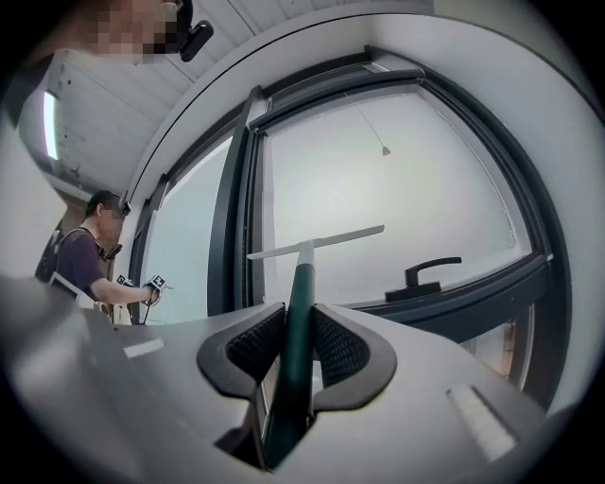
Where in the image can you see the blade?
[317, 240]

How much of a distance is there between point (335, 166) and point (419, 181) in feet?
0.82

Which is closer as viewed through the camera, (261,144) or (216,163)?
(261,144)

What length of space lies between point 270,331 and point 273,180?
513 mm

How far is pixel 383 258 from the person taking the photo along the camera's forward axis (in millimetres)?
303

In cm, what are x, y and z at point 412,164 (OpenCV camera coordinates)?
(31.1, -20.5, 32.3)

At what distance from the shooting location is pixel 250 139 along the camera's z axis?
52.5 centimetres

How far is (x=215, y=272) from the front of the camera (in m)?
0.35

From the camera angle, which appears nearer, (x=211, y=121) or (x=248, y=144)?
(x=248, y=144)

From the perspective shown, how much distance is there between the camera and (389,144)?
0.36 m

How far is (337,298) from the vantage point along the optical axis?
1.047ft

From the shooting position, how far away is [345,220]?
0.36 metres

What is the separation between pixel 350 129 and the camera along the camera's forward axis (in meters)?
0.44

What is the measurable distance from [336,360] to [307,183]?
44.7 cm

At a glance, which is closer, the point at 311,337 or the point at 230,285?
the point at 311,337

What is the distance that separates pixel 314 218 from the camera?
40.1 centimetres

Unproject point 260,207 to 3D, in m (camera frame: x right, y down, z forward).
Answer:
(-0.145, -0.100, 0.469)

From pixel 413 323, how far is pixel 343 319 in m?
0.23
